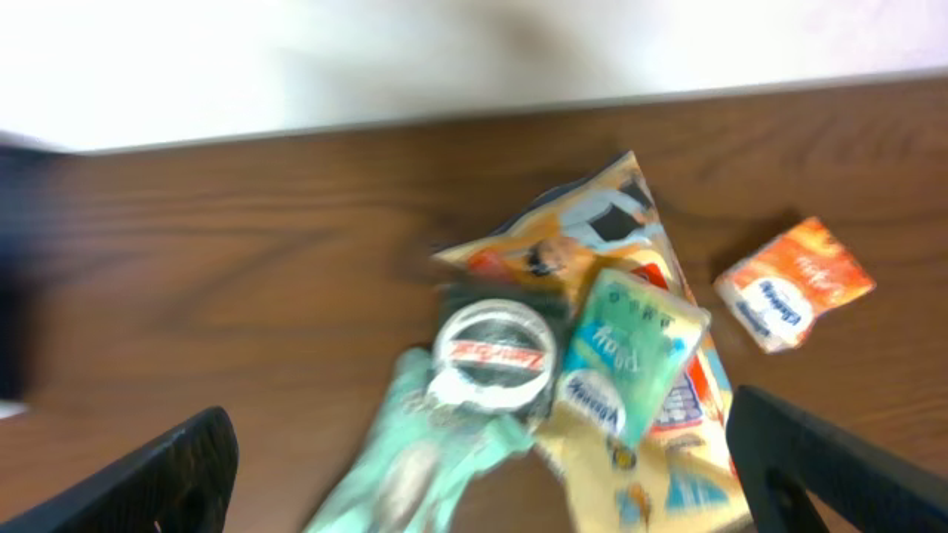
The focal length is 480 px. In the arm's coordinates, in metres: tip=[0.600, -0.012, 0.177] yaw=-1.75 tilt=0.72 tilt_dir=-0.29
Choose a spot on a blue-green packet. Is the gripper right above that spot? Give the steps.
Blue-green packet: pixel (640, 332)
Going straight down, the gripper lands at: (440, 418)
Gap right in the image ≈ 0.085 m
Gap up in the image ≈ 0.039 m
Image right, in the arm's axes = (cos(yaw), sin(yaw)) = (cos(-1.75), sin(-1.75)) = (-0.178, -0.984)
Image up, in the arm's axes = (-sin(yaw), cos(yaw)) = (0.984, -0.178)
Move = gap right × image right + gap up × image up = 0.085 × (-0.178, -0.984) + 0.039 × (0.984, -0.178) = (0.023, -0.091) m
Target = tip + move = (0.600, -0.012) + (0.023, -0.091) = (0.623, -0.103) m
Distance to move = √(0.023² + (-0.091)²) = 0.094 m
Lined up (within 0.02 m)? 0.094 ≥ 0.02, so no
